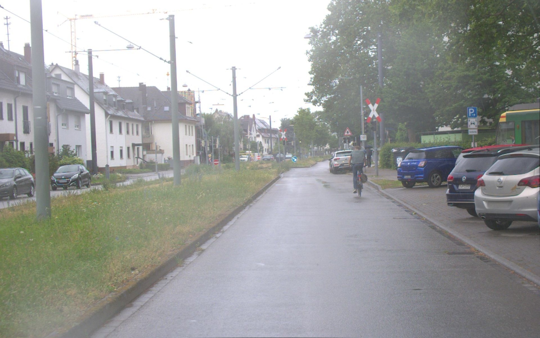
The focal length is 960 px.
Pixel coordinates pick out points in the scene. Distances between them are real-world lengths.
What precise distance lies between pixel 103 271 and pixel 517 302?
4.48 meters

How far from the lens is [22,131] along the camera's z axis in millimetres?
70637

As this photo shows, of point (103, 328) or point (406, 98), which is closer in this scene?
point (103, 328)

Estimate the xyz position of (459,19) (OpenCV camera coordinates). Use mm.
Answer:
(6306, -4784, 31711)

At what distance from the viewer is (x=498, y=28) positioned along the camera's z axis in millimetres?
36617

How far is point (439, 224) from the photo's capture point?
20.6m

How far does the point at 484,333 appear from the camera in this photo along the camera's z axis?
8317mm

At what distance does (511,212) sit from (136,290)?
856cm

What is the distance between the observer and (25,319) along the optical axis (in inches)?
301

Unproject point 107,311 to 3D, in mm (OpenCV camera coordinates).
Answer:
(-1477, 1335, 8884)

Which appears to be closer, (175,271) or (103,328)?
(103,328)

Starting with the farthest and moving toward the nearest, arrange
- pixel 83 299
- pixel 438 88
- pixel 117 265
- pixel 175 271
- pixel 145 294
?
pixel 438 88
pixel 175 271
pixel 117 265
pixel 145 294
pixel 83 299

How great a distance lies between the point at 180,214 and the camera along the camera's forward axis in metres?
20.1

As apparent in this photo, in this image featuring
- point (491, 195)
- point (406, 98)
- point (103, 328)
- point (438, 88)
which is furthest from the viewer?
point (406, 98)

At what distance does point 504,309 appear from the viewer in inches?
375

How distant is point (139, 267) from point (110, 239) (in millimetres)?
2526

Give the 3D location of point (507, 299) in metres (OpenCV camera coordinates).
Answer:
(2.55, 1.42, 10.28)

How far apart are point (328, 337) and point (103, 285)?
2807mm

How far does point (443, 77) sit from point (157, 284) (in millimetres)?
54089

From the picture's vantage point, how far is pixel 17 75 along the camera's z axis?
237ft

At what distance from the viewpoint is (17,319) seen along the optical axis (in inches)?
326

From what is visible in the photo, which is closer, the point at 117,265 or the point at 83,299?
the point at 83,299

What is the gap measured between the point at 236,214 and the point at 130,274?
1116cm
